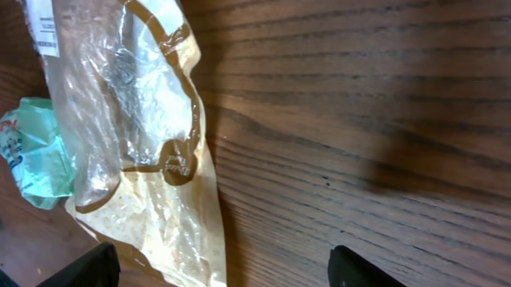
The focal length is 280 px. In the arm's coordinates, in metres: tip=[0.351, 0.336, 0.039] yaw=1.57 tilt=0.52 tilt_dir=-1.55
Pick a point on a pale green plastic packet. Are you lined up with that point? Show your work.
Pale green plastic packet: at (33, 151)
Spot straight below the gripper: (280, 193)
Error right in the picture ~ -0.158 m
Error up in the picture ~ -0.003 m
Picture right, in the arm's axes = (cos(yaw), sin(yaw)) = (cos(1.57), sin(1.57)) = (0.001, 1.000)
Picture up, in the arm's axes = (-sin(yaw), cos(yaw)) = (-1.000, 0.001)
Move = error right * picture right + error up * picture up = -0.158 * (0.001, 1.000) + (-0.003) * (-1.000, 0.001) = (0.003, -0.158) m
New position = tip + move = (0.351, 0.336) + (0.003, -0.158) = (0.354, 0.178) m
Length of the move = sqrt(0.003**2 + (-0.158)**2) = 0.158 m
Lined up (within 0.02 m)? 0.158 >= 0.02, so no
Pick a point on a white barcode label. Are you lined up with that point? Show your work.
White barcode label: at (43, 18)
Spot straight below the gripper: (280, 193)
Error right in the picture ~ -0.116 m
Error up in the picture ~ 0.074 m
Picture right, in the arm's axes = (cos(yaw), sin(yaw)) = (cos(1.57), sin(1.57)) = (0.001, 1.000)
Picture up, in the arm's axes = (-sin(yaw), cos(yaw)) = (-1.000, 0.001)
Move = error right * picture right + error up * picture up = -0.116 * (0.001, 1.000) + 0.074 * (-1.000, 0.001) = (-0.074, -0.116) m
New position = tip + move = (0.351, 0.336) + (-0.074, -0.116) = (0.277, 0.220) m
Length of the move = sqrt((-0.074)**2 + (-0.116)**2) = 0.138 m
Lined up (within 0.02 m)? 0.138 >= 0.02, so no
